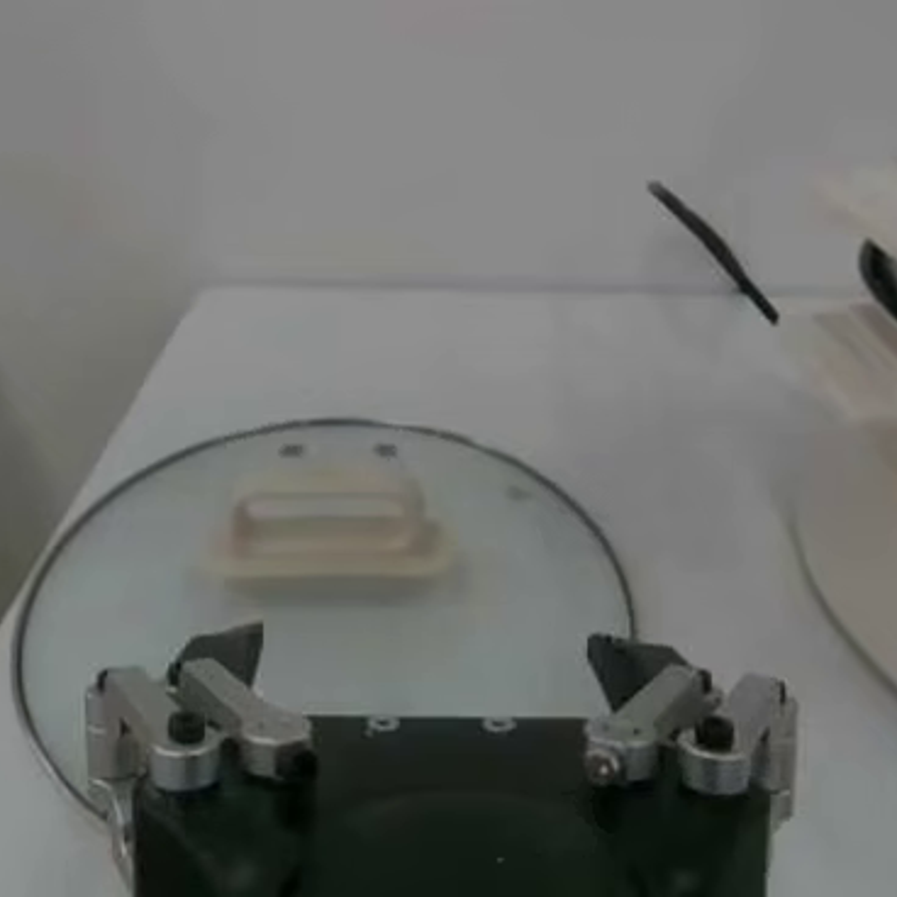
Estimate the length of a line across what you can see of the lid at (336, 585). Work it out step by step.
True size: about 28.4 cm
Edge pixels: (15, 639), (602, 541)
Apparent size = sqrt((602 - 15)^2 + (639 - 541)^2) = 595 px
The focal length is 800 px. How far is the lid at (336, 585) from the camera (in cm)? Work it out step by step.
Depth = focal length * true size / apparent size = 800 * 28.4 / 595 = 38.2 cm
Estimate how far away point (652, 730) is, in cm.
14.8
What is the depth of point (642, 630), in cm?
37.0
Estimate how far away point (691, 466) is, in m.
0.470
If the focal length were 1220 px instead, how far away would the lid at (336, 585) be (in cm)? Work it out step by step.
Depth = focal length * true size / apparent size = 1220 * 28.4 / 595 = 58.2 cm
